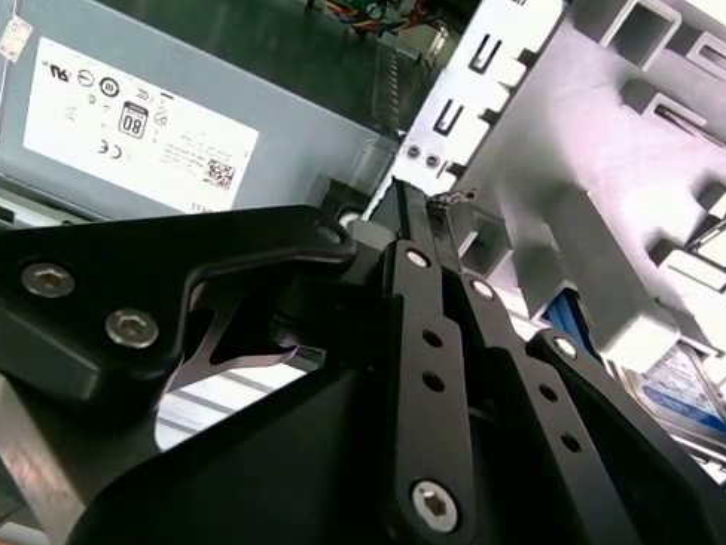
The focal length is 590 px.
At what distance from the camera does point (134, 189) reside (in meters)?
0.22

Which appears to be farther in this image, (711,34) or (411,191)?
(711,34)

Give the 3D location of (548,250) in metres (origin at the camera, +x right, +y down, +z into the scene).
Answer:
(0.125, -0.015, 0.396)

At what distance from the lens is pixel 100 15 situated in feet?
0.61

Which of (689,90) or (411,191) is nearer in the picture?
(411,191)

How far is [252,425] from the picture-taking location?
74 mm

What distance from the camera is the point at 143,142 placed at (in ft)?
0.68

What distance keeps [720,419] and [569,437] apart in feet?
1.00

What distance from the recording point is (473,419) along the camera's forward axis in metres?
0.10

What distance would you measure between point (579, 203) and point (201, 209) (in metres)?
0.24

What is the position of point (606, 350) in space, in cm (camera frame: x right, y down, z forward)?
(11.1, 3.6, 26.8)

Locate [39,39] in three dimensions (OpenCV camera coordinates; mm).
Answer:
(-106, -77, 190)

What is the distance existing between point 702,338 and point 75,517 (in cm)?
42.6

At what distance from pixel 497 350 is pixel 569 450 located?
25 millimetres

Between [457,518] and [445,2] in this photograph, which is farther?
[445,2]

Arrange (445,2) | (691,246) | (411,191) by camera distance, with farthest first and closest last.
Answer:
(691,246), (445,2), (411,191)

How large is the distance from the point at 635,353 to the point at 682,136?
16.2 cm

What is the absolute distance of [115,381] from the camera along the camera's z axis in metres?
0.07

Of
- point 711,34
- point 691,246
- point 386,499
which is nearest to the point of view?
point 386,499

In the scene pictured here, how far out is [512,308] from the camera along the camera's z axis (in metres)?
0.43

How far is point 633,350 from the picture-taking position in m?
0.27

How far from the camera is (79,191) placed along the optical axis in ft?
0.72

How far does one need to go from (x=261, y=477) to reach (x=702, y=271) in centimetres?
40.5
